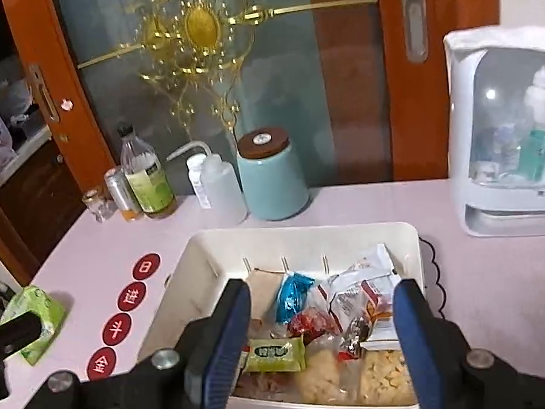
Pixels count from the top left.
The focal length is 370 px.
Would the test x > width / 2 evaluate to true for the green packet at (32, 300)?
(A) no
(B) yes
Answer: A
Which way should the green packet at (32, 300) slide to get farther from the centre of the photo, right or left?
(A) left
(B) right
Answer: A
